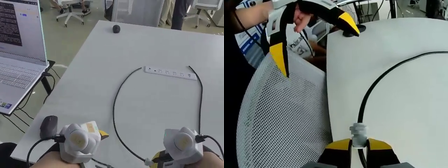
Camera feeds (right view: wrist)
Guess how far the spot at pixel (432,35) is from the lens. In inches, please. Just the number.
9.3
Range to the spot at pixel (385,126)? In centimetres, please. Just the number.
15.6
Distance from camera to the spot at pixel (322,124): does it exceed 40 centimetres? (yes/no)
no
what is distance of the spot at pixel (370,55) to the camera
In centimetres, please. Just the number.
27.3
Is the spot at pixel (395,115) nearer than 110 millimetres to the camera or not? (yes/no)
no
